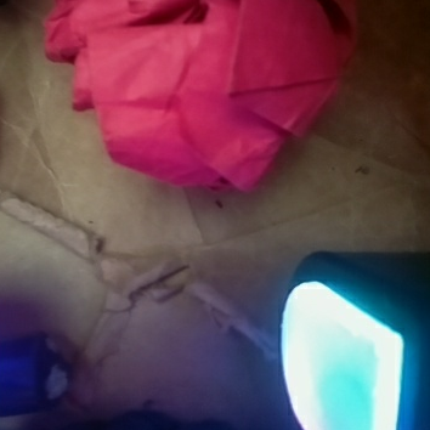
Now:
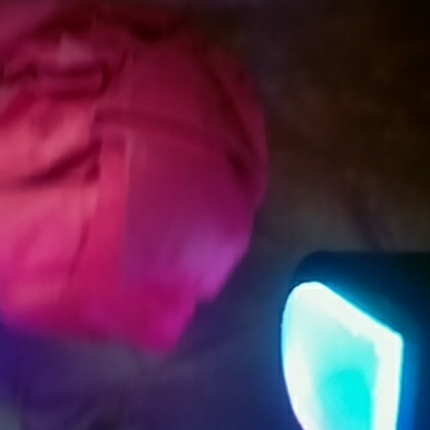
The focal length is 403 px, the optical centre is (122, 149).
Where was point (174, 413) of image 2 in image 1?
[233, 282]
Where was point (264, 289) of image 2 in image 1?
[323, 182]
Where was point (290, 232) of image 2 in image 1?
[351, 134]
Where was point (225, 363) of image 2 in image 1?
[283, 243]
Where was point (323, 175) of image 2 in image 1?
[388, 79]
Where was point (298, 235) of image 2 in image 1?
[358, 136]
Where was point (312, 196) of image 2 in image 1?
[375, 101]
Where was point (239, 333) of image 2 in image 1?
[298, 218]
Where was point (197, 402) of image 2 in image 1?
[256, 274]
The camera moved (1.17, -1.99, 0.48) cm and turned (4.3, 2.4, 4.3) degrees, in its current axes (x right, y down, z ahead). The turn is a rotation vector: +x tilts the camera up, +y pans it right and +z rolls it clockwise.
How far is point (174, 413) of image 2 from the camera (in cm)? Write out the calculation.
Match in image 1: (233, 282)
Lens distortion: too large to triangulate
Depth ≈ 7.7 cm
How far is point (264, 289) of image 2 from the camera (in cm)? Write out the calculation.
Match in image 1: (323, 182)
Lens distortion: small
Corrected for the turn = (323, 182) rotated by (-4.3, -2.4, -4.3) degrees = (307, 197)
Shift in y = 197 - 289 = -92 px
Pixels from centre = 197 - 149 = 48 px
Depth = (focal length * move down - pixels from centre * move ahead) / shift = (403 * (-1.99) - 48 * 0.48) / (-92) = (-801.97 - 23.04) / (-92) = -825.01 / (-92) = 9.0 cm
